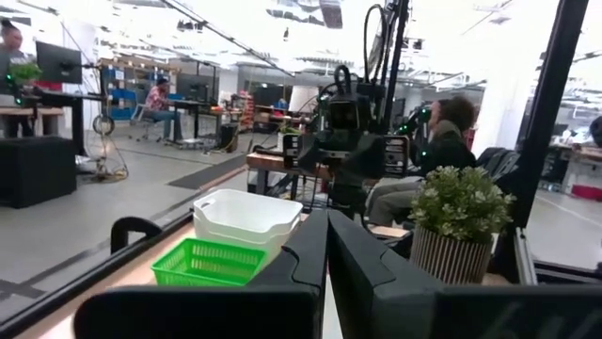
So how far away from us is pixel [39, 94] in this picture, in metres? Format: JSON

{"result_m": 3.194}

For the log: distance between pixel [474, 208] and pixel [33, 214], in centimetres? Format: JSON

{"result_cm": 329.7}

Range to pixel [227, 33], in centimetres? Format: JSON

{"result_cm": 484.9}

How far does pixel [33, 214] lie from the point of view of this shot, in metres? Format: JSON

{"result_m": 2.552}

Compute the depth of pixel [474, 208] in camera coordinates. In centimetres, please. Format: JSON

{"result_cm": 51.3}

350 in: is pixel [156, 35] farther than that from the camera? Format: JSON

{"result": false}

